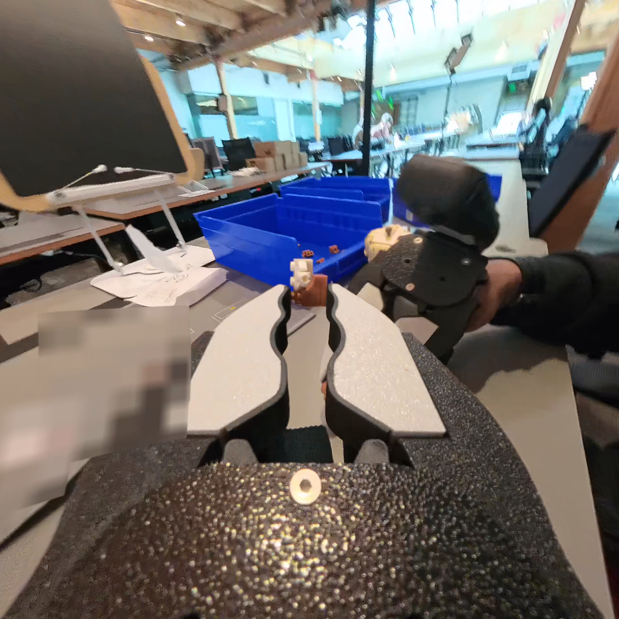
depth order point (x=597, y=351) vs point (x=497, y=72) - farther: point (x=497, y=72)
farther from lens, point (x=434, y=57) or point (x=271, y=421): point (x=434, y=57)
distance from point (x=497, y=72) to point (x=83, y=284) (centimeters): 705.6
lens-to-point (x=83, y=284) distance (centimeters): 50.9
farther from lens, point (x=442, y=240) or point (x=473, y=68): point (x=473, y=68)
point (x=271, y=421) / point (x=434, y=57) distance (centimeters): 719.3
